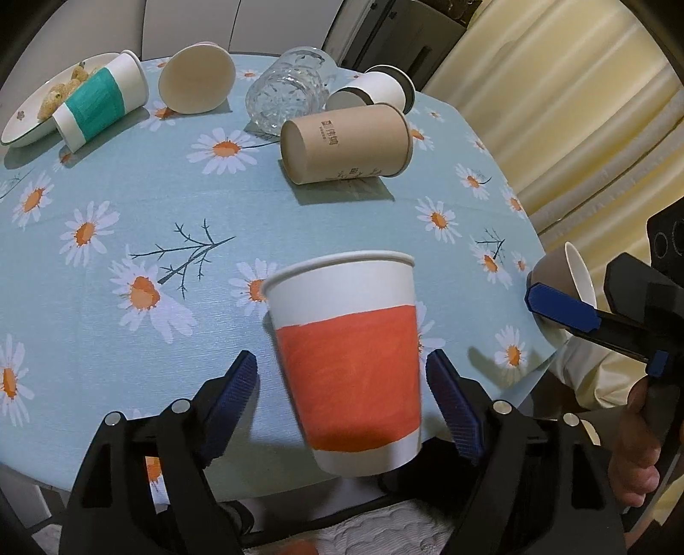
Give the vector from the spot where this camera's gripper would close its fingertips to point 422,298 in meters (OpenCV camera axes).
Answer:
(0.061, -0.025, 0.067)

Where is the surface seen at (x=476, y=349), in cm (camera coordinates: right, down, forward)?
(11.3, 5.4, 20.0)

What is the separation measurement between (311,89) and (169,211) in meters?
0.147

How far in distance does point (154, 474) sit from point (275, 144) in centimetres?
26.0

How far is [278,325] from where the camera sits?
11.0 centimetres

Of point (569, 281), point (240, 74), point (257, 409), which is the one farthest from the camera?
point (240, 74)

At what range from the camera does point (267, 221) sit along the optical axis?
17.3 cm

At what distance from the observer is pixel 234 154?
185mm

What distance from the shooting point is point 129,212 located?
0.443 ft

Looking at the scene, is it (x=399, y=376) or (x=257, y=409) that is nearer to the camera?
(x=399, y=376)

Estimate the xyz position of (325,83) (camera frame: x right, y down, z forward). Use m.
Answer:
(-0.016, -0.182, 0.185)

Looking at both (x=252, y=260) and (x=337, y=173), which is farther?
(x=337, y=173)

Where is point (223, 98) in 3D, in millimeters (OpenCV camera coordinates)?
(-115, -180, 187)

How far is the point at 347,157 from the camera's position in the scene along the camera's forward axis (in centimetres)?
17.0

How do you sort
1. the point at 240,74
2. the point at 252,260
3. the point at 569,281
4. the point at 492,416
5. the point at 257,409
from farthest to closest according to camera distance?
the point at 240,74, the point at 569,281, the point at 252,260, the point at 257,409, the point at 492,416

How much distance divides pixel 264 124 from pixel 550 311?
26.6 centimetres

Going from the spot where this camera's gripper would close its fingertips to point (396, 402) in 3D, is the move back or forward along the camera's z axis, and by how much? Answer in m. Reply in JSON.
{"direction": "back", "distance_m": 0.030}

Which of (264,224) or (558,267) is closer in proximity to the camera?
(264,224)

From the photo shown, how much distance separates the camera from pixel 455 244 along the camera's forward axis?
0.240m

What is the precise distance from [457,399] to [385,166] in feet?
0.572

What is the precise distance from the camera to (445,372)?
3.70 inches

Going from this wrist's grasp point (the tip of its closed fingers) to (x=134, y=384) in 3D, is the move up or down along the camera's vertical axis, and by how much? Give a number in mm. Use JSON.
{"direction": "down", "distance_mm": 20}

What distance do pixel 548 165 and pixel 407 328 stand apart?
0.948 meters

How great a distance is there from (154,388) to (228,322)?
6.0 centimetres

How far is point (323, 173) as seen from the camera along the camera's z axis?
6.88 inches

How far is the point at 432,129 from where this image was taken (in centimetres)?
33.6

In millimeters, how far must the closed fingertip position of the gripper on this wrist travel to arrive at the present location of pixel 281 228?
96
